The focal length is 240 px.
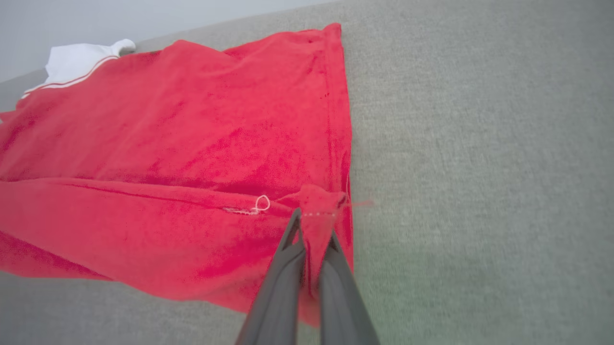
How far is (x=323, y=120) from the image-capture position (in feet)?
0.645

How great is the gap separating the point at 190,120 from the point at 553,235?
28.3 cm

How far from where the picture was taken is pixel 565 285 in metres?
0.133

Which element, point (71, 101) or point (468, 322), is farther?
point (71, 101)

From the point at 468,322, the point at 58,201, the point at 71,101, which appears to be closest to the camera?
the point at 468,322

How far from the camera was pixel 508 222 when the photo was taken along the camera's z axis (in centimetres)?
15.2

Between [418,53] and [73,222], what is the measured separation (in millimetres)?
328

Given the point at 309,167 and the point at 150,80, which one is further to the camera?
the point at 150,80

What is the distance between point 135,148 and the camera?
209 mm

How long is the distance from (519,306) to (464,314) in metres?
0.032

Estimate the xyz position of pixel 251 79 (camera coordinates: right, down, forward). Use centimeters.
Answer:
(-5.1, -8.5, 22.0)

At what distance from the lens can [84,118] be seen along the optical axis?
0.811ft

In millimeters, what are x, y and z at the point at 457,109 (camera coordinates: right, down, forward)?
(122, -50, 190)

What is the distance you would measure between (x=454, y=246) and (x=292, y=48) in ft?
0.715

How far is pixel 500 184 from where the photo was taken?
16.2 centimetres

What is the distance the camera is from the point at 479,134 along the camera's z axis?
17.8 centimetres

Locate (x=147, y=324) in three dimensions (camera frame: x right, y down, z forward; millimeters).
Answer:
(-115, 111, 168)

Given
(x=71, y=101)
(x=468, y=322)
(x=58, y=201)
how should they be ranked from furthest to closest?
(x=71, y=101) → (x=58, y=201) → (x=468, y=322)

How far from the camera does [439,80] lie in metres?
0.204

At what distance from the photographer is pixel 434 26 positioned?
236 mm

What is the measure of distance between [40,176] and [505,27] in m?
0.488

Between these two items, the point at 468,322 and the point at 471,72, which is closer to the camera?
the point at 468,322

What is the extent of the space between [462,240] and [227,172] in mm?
172
